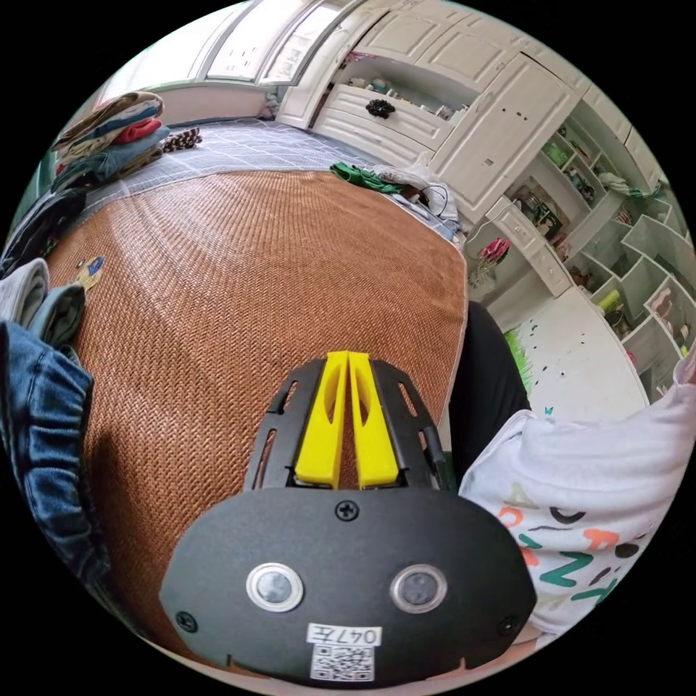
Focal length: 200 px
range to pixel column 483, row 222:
121.6 centimeters
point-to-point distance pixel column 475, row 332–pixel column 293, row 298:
44.7 centimeters
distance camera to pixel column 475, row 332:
46.2 centimeters
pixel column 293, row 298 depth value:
25.4 centimeters
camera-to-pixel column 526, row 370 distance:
125.8 centimeters
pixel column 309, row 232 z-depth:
36.4 centimeters
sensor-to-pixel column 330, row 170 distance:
74.0 centimeters
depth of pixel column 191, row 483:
10.6 centimeters
